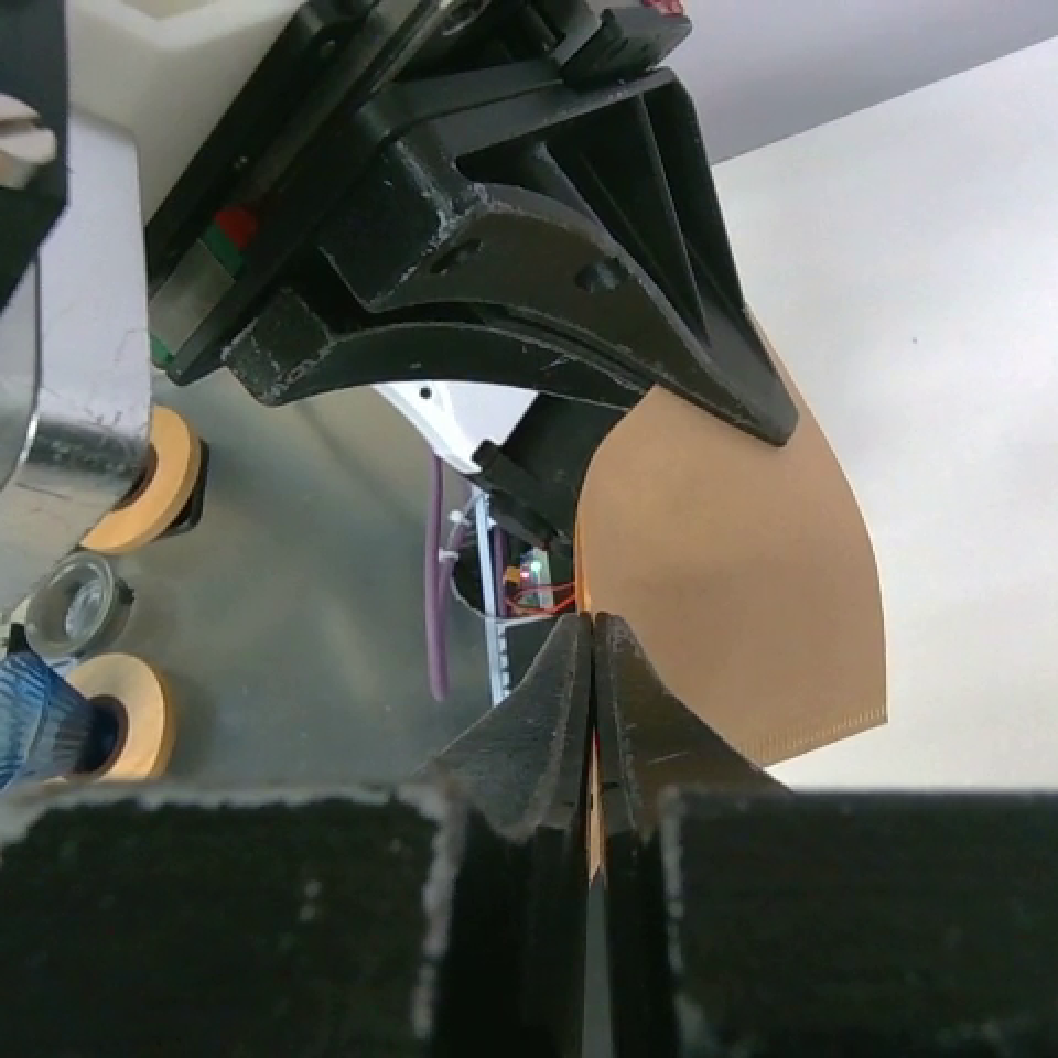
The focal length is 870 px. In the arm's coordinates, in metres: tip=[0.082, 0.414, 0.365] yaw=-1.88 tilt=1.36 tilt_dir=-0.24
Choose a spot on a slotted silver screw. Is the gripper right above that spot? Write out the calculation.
Slotted silver screw: at (5, 137)
Spot straight below the gripper: (811, 850)
Offset right in the picture ≈ -0.011 m
Offset up in the picture ≈ 0.004 m
Picture right, in the arm's axes = (cos(yaw), sin(yaw)) = (cos(-1.88), sin(-1.88)) = (-0.304, -0.953)
Picture up, in the arm's axes = (-sin(yaw), cos(yaw)) = (0.953, -0.304)
Move = offset right × picture right + offset up × picture up = -0.011 × (-0.304, -0.953) + 0.004 × (0.953, -0.304) = (0.007, 0.009) m
Goal = tip + move = (0.082, 0.414) + (0.007, 0.009) = (0.089, 0.423) m
Distance to move = √(0.007² + 0.009²) = 0.011 m
Lined up (within 0.02 m)? 0.011 < 0.02, so yes
